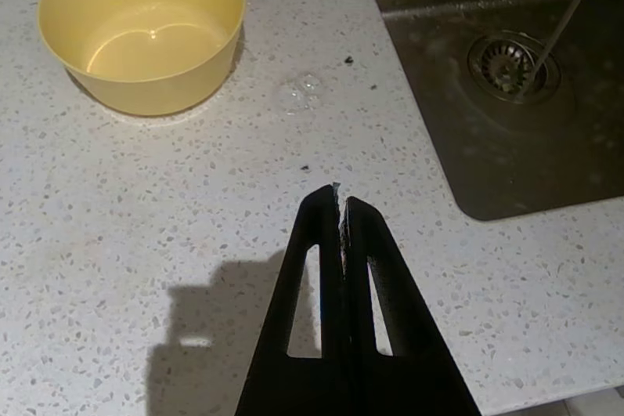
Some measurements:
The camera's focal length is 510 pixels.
Would you mind estimating how wide the drain strainer at (506, 51) is? Tell me briefly.

Measured across, the drain strainer at (506, 51) comes to 0.115 m.

Which has the larger distance to the camera, the drain strainer at (506, 51) or the yellow bowl at (140, 6)? Use a full sentence.

In terms of distance to the camera, between the drain strainer at (506, 51) and the yellow bowl at (140, 6) the larger belongs to the drain strainer.

